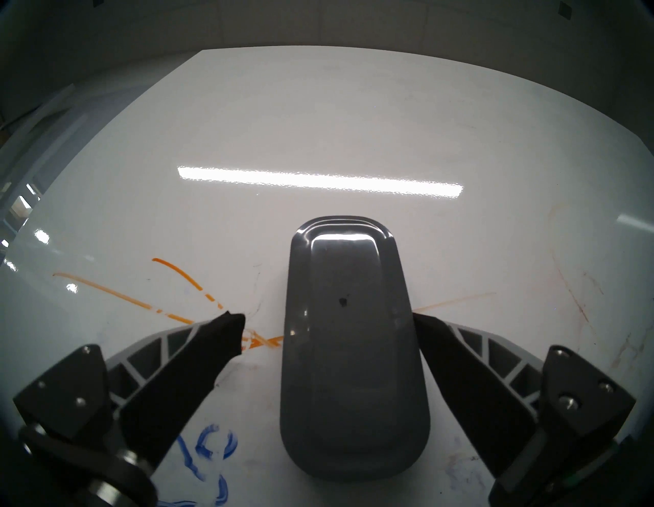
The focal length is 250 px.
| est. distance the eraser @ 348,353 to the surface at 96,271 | 17.4 cm |
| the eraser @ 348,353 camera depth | 9.4 cm |
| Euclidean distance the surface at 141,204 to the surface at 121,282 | 7.1 cm |
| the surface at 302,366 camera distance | 9.2 cm |
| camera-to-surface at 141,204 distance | 18.2 cm |
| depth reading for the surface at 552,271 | 15.4 cm |
